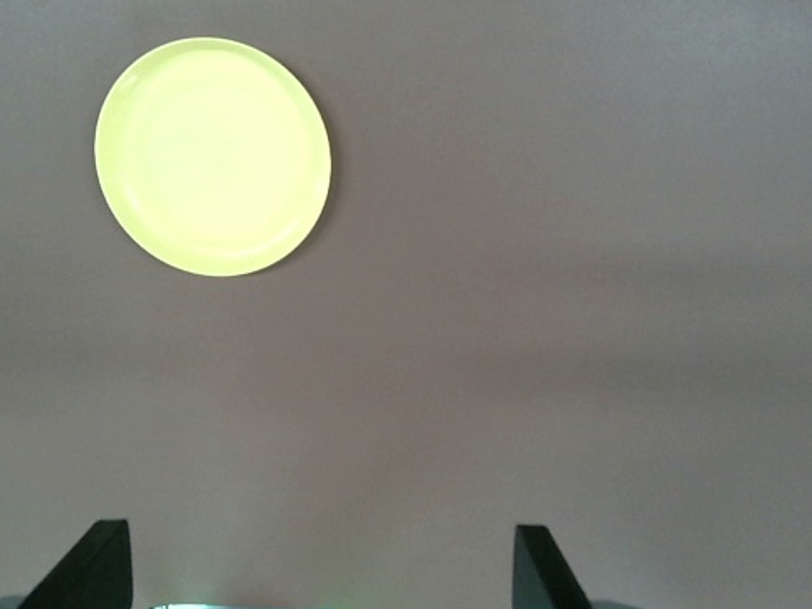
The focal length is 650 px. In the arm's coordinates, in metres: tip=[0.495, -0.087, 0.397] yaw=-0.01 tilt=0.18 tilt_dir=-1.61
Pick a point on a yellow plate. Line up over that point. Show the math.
Yellow plate: at (212, 153)
Spot straight below the gripper: (356, 234)
Error right in the image ≈ -0.116 m
Error up in the image ≈ 0.068 m
Image right, in the arm's axes = (cos(yaw), sin(yaw)) = (cos(-0.01), sin(-0.01)) = (1.000, -0.010)
Image up, in the arm's axes = (-sin(yaw), cos(yaw)) = (0.010, 1.000)
Move = error right × image right + error up × image up = -0.116 × (1.000, -0.010) + 0.068 × (0.010, 1.000) = (-0.115, 0.069) m
Goal = tip + move = (0.495, -0.087) + (-0.115, 0.069) = (0.380, -0.018) m
Distance to move = √((-0.115)² + 0.069²) = 0.134 m
Lined up before the move (within 0.02 m)? 0.134 ≥ 0.02, so no
